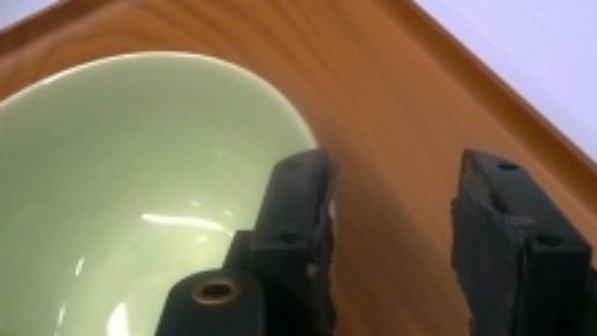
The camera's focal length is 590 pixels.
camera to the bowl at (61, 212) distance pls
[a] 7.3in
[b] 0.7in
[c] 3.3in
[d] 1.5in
a
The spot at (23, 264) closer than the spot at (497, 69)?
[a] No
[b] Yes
b
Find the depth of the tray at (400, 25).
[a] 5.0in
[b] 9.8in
b
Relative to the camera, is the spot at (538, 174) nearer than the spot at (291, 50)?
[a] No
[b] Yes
b
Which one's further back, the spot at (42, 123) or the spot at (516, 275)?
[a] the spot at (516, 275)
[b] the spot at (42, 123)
b
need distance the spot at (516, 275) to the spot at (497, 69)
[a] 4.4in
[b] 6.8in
b
